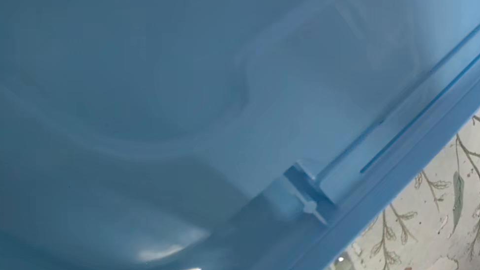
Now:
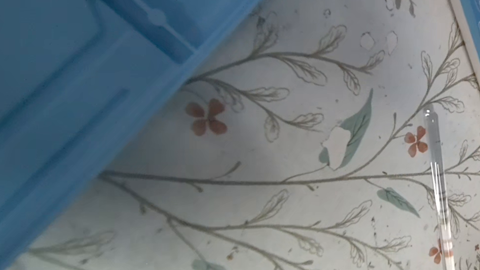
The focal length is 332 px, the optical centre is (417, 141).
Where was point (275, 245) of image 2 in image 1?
out of view
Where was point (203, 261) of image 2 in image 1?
[458, 174]
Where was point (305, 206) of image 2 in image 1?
out of view
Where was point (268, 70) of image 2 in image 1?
out of view
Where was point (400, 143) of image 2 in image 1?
out of view
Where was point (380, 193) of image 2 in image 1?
out of view
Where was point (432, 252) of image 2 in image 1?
out of view
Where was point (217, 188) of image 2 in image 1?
out of view
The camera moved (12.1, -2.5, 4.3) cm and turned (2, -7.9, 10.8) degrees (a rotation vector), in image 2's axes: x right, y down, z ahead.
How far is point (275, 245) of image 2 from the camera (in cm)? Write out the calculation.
In image 1: out of view, so can't triangulate
Estimated depth ≈ 13.1 cm
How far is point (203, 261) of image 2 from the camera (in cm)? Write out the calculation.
In image 1: (458, 174)
Lens distortion: small, but non-square pixels can throw off triangulation
Estimated depth ≈ 11.8 cm
